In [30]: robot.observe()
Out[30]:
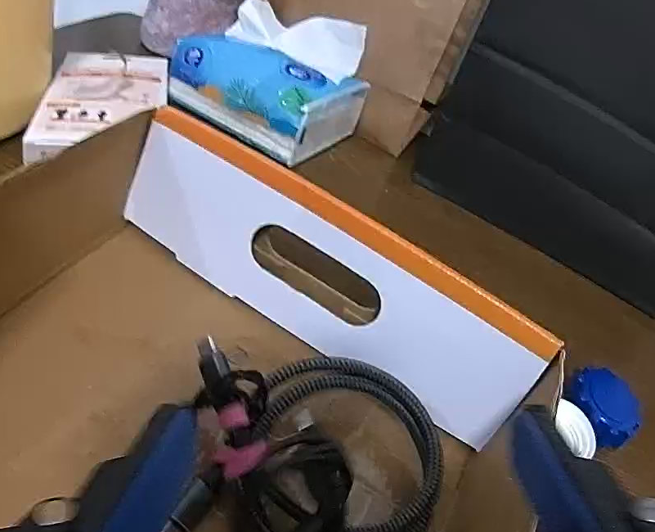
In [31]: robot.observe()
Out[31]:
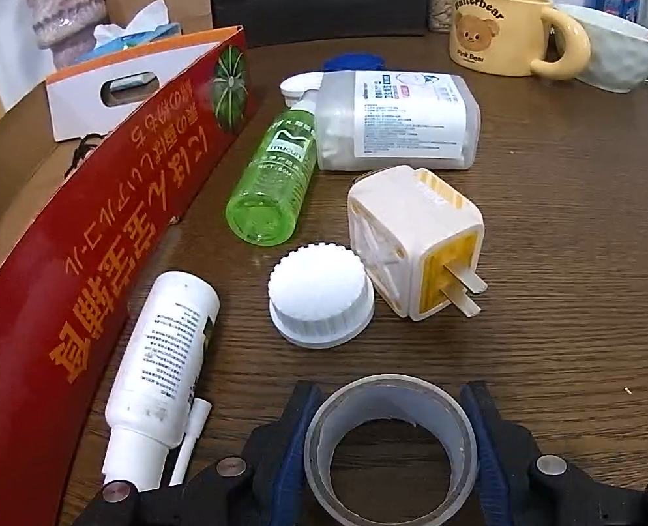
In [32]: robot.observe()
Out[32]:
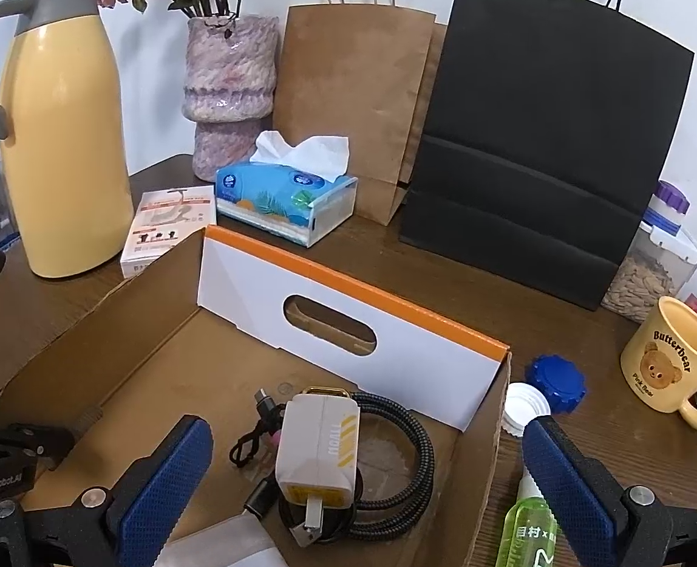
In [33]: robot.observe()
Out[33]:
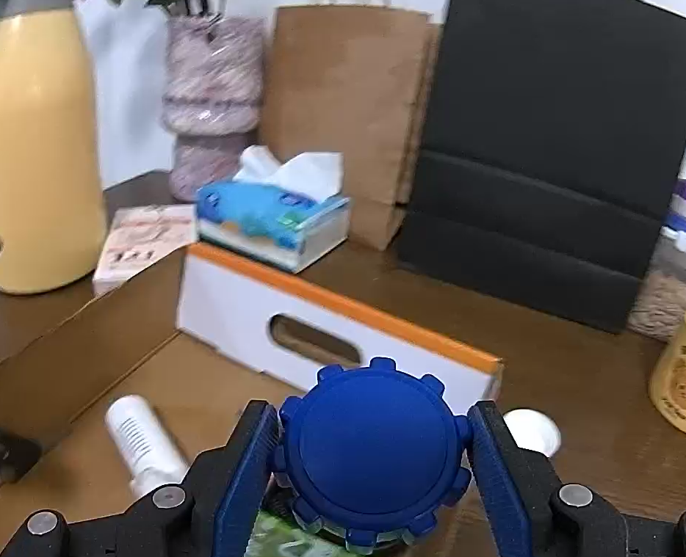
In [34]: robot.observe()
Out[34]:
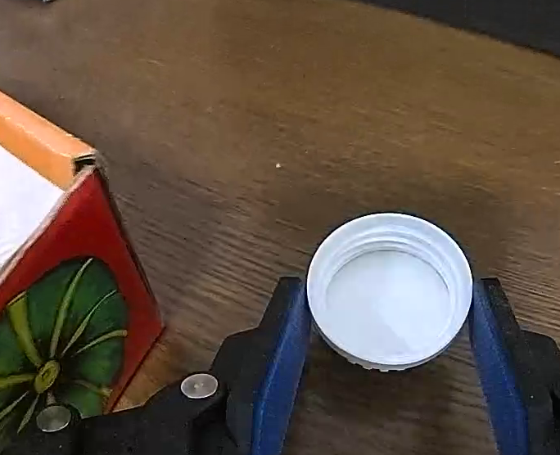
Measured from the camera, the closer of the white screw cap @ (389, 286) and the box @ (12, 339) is the box.
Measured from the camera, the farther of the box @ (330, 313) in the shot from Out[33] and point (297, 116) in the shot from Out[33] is point (297, 116) in the shot from Out[33].
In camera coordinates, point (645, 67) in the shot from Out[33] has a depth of 0.297 m.
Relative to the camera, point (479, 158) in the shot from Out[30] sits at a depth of 0.372 m.
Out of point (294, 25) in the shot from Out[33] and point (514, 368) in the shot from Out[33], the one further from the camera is point (294, 25) in the shot from Out[33].
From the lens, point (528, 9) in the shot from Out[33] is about 0.322 m away.
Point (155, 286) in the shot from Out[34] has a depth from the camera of 0.156 m.
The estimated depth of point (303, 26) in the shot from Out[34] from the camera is 0.239 m.
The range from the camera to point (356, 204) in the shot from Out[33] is 0.490 m.
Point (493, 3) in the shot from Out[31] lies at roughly 0.260 m from the camera.
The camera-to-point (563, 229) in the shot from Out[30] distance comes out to 0.368 m.
